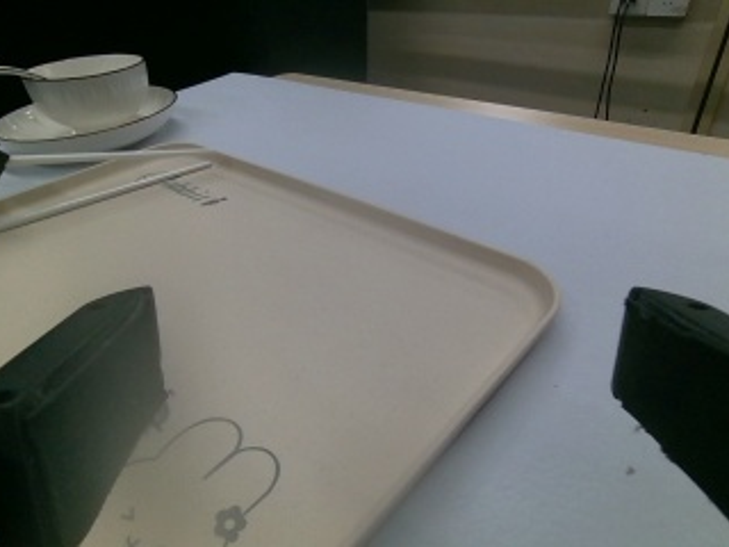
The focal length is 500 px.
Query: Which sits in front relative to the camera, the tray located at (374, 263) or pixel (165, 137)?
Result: tray located at (374, 263)
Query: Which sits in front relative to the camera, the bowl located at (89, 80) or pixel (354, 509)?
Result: pixel (354, 509)
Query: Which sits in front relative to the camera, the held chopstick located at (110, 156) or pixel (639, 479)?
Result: pixel (639, 479)
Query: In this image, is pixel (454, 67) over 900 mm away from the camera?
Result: Yes
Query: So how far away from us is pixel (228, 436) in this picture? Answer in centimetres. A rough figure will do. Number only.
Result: 20
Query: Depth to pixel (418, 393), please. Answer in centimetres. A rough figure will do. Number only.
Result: 21
